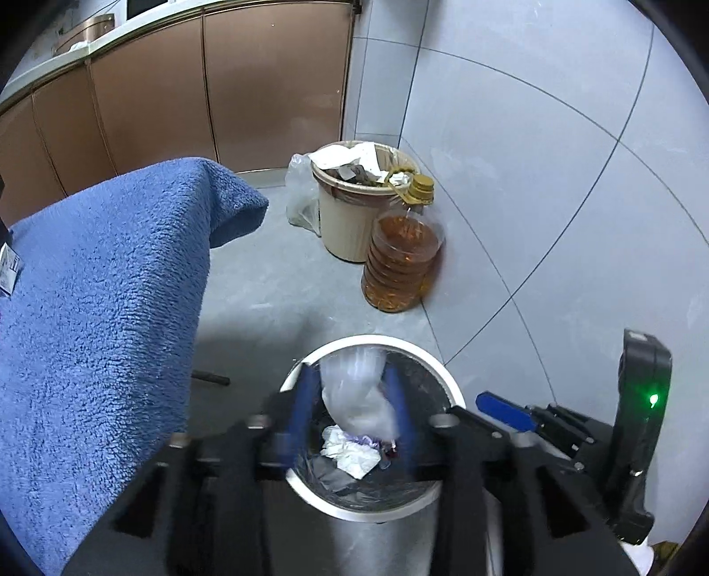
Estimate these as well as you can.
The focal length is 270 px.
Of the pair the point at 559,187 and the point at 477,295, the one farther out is the point at 477,295.
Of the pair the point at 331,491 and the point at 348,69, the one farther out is the point at 348,69.
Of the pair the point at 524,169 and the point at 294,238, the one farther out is the point at 294,238.
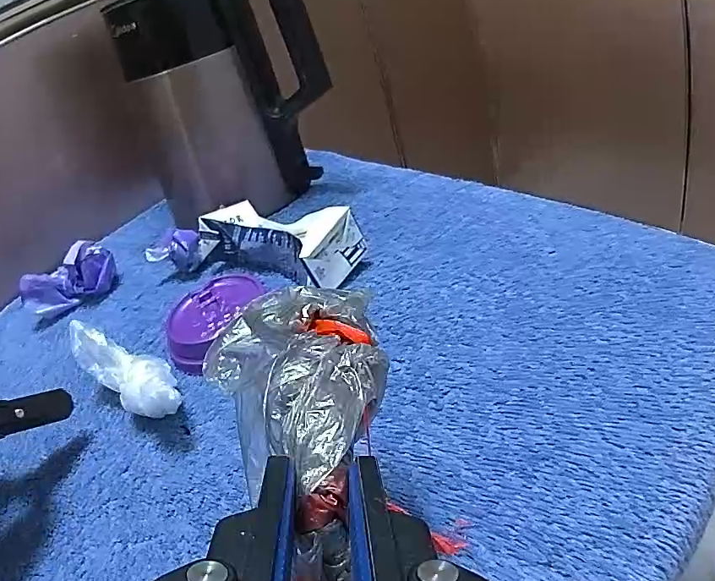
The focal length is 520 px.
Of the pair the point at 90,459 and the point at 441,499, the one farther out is the point at 90,459.
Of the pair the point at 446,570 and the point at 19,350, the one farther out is the point at 19,350.
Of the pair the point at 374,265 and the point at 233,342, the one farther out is the point at 374,265.
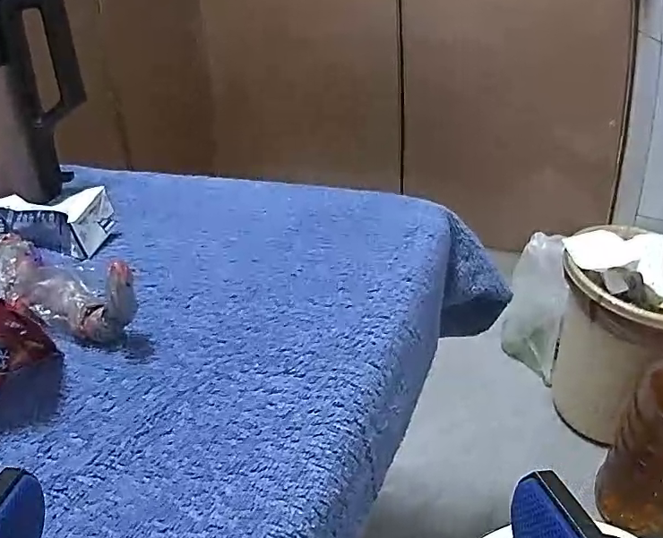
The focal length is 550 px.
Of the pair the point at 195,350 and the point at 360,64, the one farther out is the point at 360,64.
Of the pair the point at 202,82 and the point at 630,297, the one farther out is the point at 202,82.
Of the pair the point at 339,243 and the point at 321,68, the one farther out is the point at 321,68.
